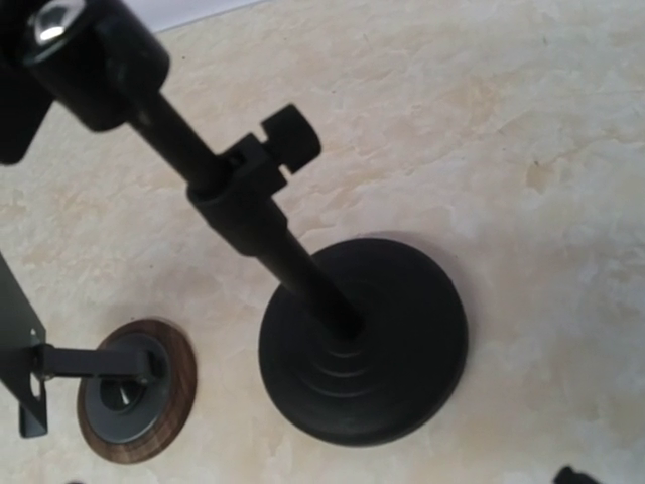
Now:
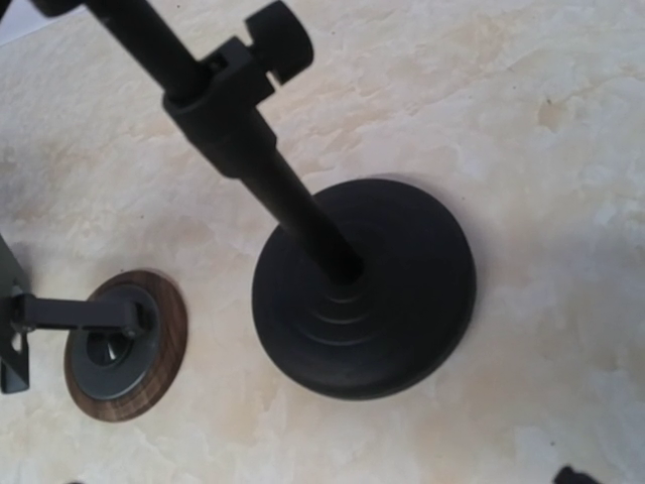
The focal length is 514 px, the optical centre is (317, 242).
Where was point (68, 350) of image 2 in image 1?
[80, 394]
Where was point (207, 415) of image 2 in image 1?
[216, 459]
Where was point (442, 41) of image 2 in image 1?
[437, 103]
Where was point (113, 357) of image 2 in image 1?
[126, 402]
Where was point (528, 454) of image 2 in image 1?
out of view
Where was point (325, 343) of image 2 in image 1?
[327, 394]
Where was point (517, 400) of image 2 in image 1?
[505, 447]
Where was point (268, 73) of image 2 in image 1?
[281, 166]
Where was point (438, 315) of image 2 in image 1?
[433, 369]
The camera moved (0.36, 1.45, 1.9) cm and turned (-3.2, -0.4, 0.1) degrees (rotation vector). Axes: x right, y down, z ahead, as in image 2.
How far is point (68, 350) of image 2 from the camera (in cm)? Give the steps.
Match in image 1: (80, 394)
Lens distortion: too large to triangulate
Depth ≈ 30.6 cm
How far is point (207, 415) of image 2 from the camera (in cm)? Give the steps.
Match in image 1: (216, 459)
Lens distortion: too large to triangulate
Depth ≈ 25.6 cm
